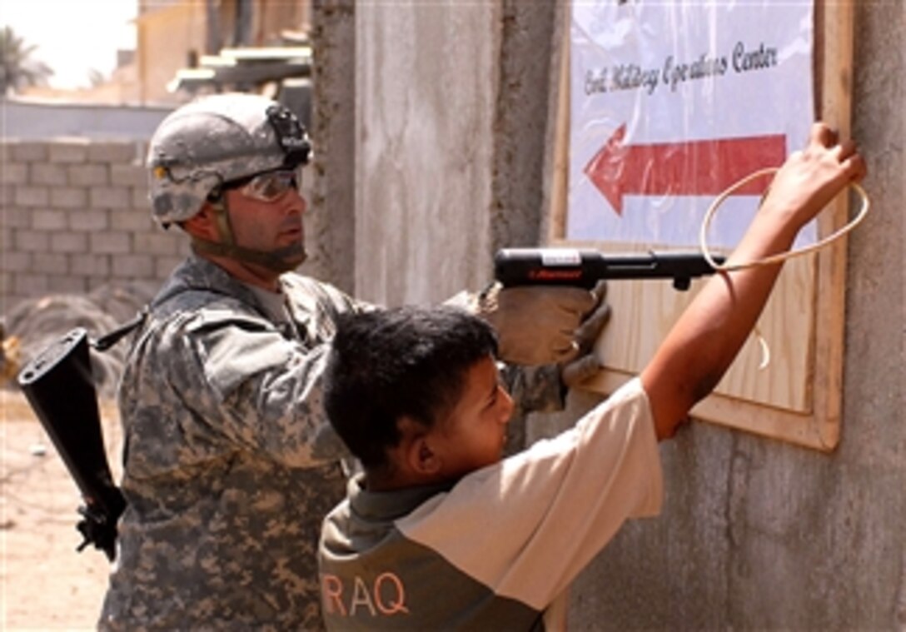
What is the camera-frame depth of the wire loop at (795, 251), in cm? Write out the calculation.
Edge pixels: (698, 238), (865, 189)
Real size across the line of sight ~ 27.6 cm
Size in the image = sqrt((865 - 698)**2 + (238 - 189)**2) = 174 px
Focal length ~ 1650 px
Depth = focal length * real size / size in the image = 1650 * 27.6 / 174 = 261.7 cm
